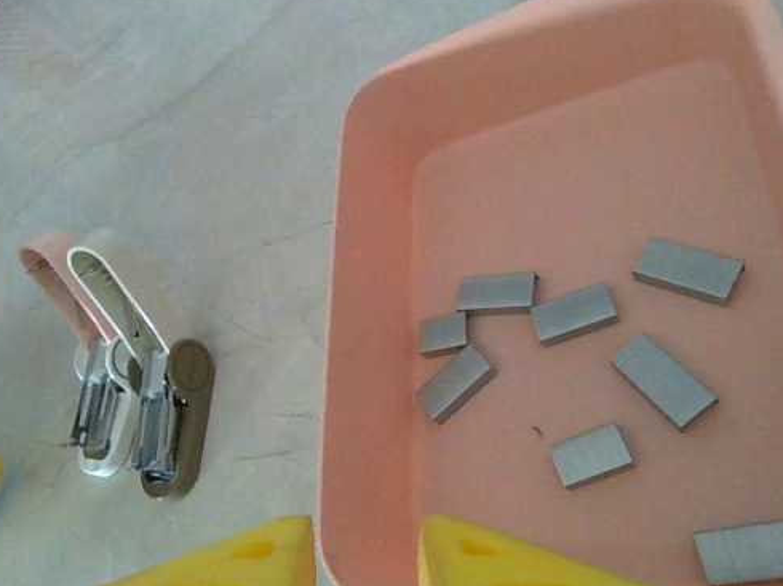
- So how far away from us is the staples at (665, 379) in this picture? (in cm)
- About 17.1 cm
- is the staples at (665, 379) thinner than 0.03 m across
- Yes
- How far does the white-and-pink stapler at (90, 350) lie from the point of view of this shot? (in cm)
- About 29.7 cm
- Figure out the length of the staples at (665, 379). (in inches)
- About 1.0 in
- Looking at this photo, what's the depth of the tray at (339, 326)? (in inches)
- About 7.7 in
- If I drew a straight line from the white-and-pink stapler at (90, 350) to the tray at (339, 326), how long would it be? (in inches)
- About 6.2 in
